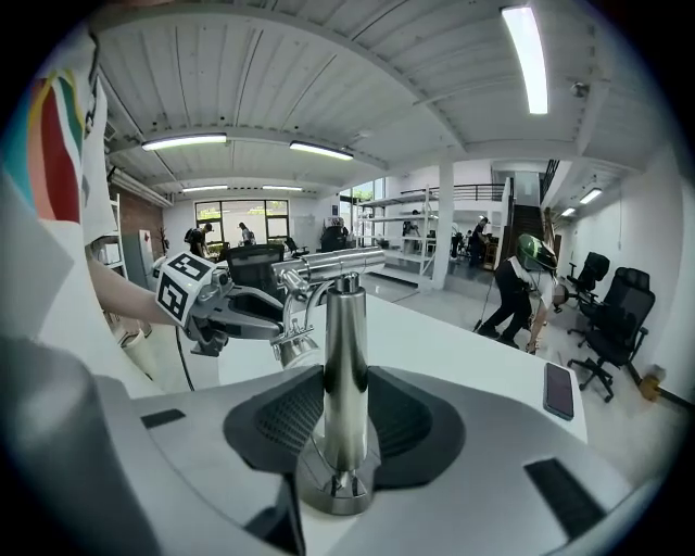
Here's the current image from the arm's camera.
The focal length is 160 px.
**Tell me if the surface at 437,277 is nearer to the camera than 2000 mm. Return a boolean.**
False

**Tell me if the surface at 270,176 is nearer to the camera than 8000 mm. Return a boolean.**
True

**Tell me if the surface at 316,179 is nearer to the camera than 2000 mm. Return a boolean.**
False

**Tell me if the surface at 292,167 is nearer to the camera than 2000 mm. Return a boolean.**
False

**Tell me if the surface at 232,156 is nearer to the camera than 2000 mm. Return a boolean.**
False

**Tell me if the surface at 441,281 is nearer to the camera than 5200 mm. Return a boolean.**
True

